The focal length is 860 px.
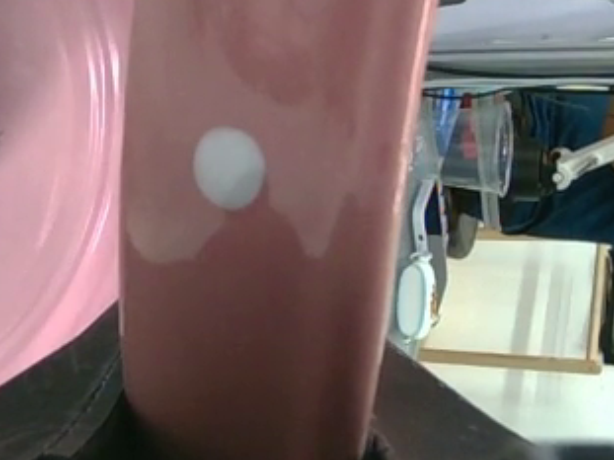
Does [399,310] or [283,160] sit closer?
[283,160]

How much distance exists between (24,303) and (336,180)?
252 millimetres

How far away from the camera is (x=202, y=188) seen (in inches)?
2.90

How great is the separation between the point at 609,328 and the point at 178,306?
2.791m

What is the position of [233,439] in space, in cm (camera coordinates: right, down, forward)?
(-0.7, 2.0, 8.1)

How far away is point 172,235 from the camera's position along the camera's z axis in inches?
3.01

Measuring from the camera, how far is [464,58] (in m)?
0.739

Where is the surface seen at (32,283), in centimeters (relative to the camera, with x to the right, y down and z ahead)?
(-9.7, 1.9, 30.1)

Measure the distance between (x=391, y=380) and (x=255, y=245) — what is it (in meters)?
0.029

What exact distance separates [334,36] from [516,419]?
8.807 feet

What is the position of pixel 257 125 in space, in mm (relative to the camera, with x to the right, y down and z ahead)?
(-4, -9, 70)

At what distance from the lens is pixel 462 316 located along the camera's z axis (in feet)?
9.246

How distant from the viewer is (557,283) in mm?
2826

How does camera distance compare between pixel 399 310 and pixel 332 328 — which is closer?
pixel 332 328

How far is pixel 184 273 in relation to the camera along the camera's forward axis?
7.7cm

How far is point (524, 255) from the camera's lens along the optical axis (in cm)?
290.9

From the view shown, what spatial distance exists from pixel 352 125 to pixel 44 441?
0.125ft

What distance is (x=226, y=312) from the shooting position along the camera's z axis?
77 millimetres

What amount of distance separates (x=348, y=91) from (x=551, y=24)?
2.268 feet

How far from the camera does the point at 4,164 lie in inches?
11.28
